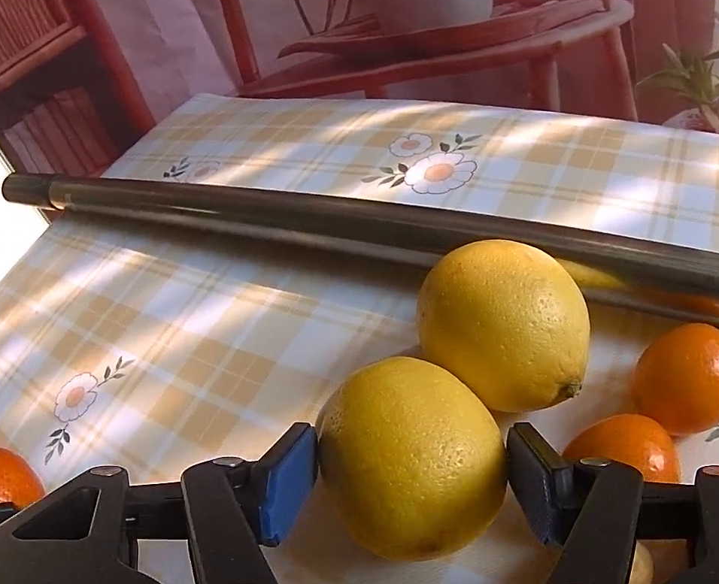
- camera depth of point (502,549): 0.160 metres.
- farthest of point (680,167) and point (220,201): Point (220,201).
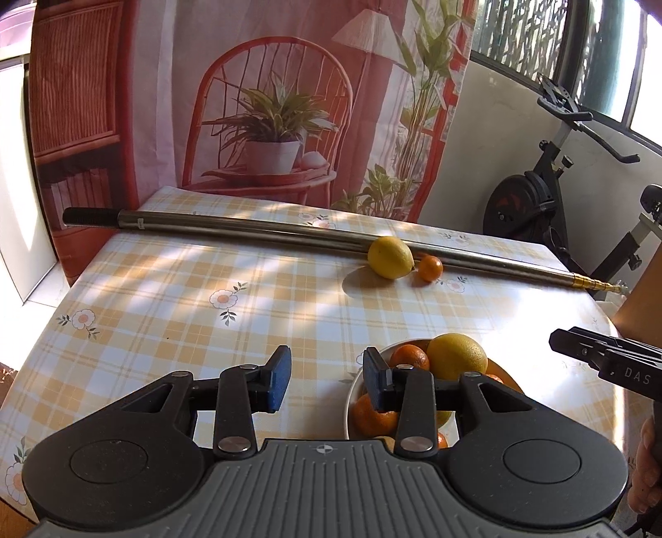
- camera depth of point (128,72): 0.374 metres.
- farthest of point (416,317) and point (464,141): Point (464,141).
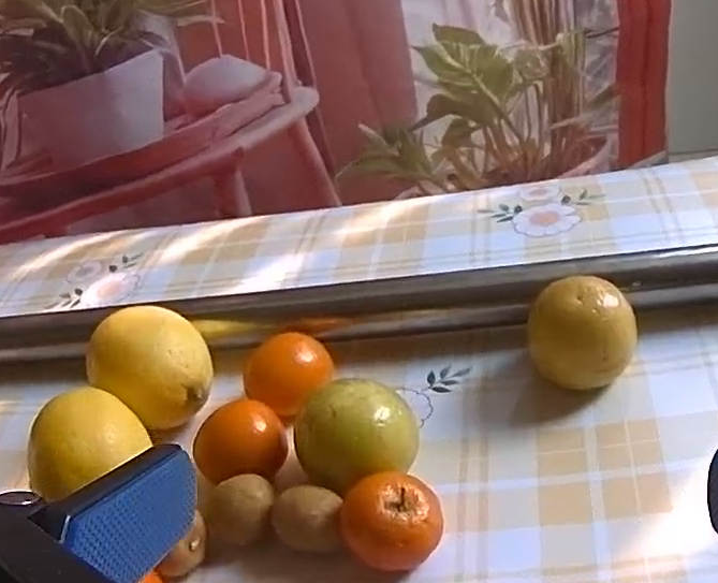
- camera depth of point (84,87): 0.699 metres.
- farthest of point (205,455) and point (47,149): Point (47,149).
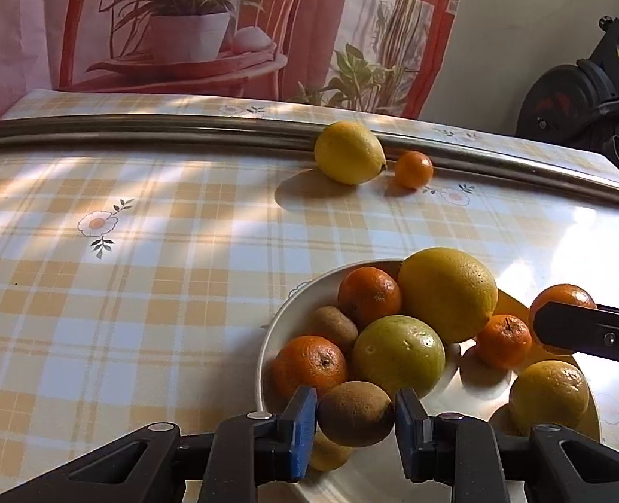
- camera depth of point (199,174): 0.382 metres.
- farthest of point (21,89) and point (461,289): Point (21,89).
